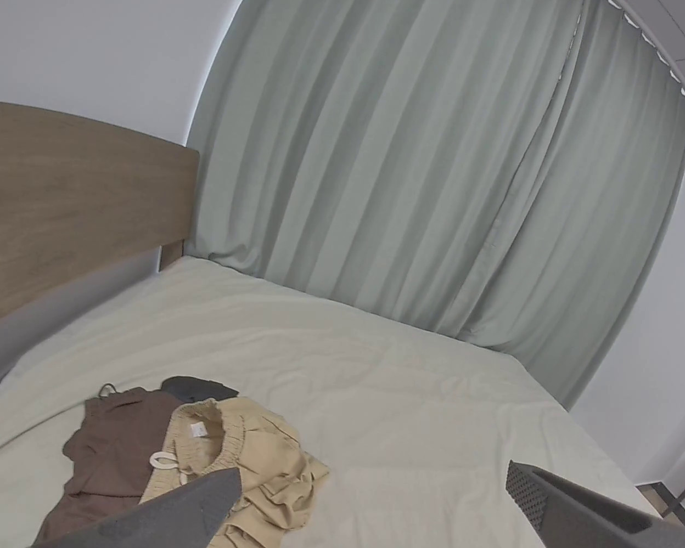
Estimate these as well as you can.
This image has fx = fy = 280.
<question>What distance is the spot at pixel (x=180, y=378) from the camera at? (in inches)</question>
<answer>The range from the camera to the spot at pixel (x=180, y=378) is 19.6 in.</answer>
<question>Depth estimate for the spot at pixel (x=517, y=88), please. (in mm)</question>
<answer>The distance from the camera to the spot at pixel (x=517, y=88) is 1168 mm.</answer>
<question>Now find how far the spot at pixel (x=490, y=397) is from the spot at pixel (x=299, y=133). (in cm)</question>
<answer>The spot at pixel (x=490, y=397) lies at a distance from the spot at pixel (x=299, y=133) of about 136.0 cm.</answer>
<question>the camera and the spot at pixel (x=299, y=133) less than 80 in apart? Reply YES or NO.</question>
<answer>YES.</answer>
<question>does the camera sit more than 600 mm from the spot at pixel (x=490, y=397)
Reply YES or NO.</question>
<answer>YES.</answer>
